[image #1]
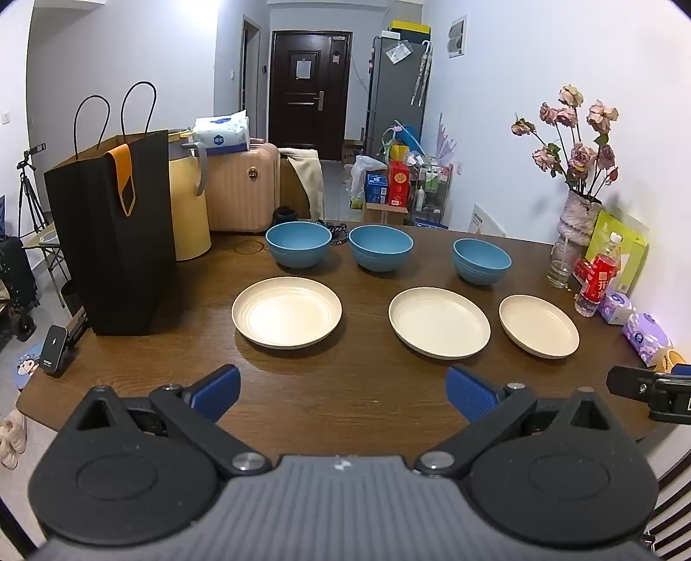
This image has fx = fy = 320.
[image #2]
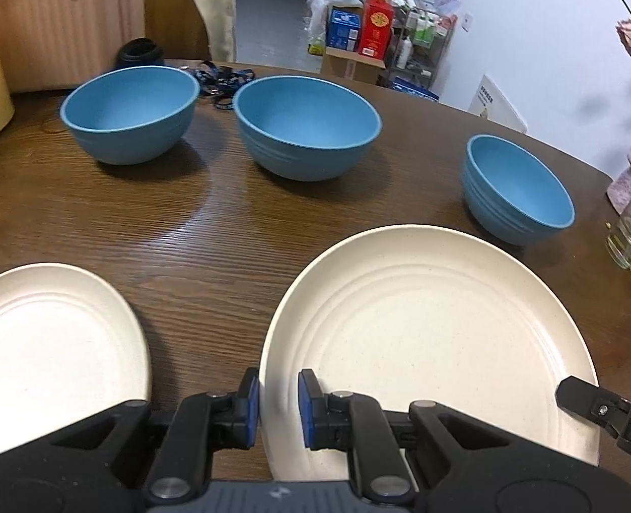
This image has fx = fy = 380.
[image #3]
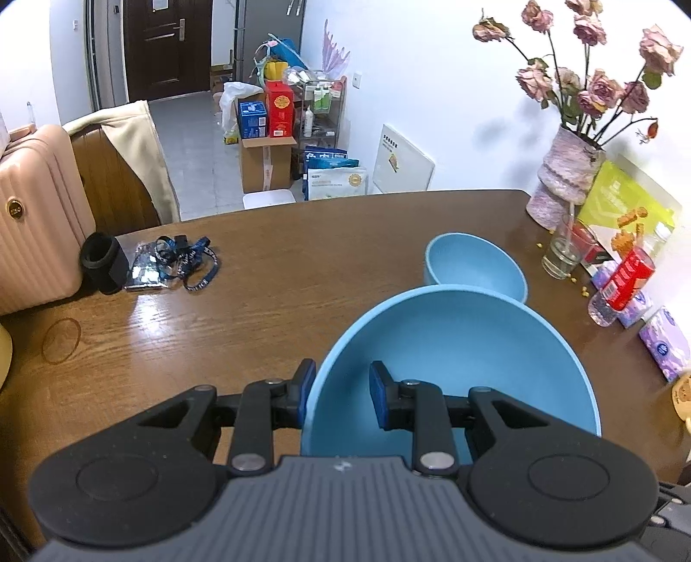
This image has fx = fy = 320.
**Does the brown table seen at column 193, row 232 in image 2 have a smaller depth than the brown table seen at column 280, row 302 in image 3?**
Yes.

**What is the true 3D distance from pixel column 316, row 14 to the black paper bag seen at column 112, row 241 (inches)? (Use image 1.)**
203 inches.

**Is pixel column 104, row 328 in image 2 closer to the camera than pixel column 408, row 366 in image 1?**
Yes.

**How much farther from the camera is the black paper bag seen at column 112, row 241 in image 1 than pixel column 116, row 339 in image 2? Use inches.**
7 inches.

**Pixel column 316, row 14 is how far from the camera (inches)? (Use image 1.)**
141 inches.

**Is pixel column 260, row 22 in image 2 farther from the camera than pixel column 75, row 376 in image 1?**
Yes.

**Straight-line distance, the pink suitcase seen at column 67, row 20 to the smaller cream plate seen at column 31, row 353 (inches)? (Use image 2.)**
17 inches.

